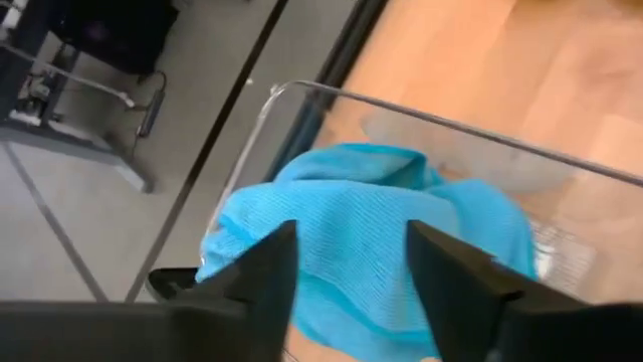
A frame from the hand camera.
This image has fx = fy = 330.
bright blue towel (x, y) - 372,226
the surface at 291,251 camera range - 8.9 centimeters
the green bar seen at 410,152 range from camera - Not in the image
